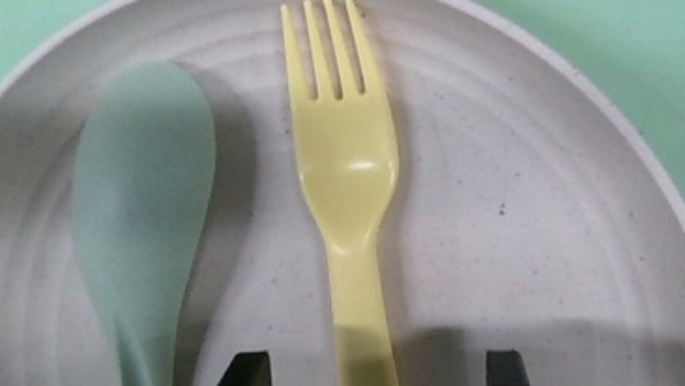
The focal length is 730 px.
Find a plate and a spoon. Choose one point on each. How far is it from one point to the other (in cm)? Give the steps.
Plate: pixel (543, 240), depth ≈ 17.8 cm
Spoon: pixel (148, 148), depth ≈ 17.7 cm
Gap in the image plane ≈ 9.9 cm
Depth gap = 17.8 - 17.7 = 0.1 cm
Total distance = √(gap in the image plane² + depth gap²) = √(9.9² + 0.1²) = 9.9 cm
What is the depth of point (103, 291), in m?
0.179
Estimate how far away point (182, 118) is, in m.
0.178
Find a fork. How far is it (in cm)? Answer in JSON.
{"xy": [343, 133], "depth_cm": 17.1}
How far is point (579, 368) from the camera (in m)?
0.178
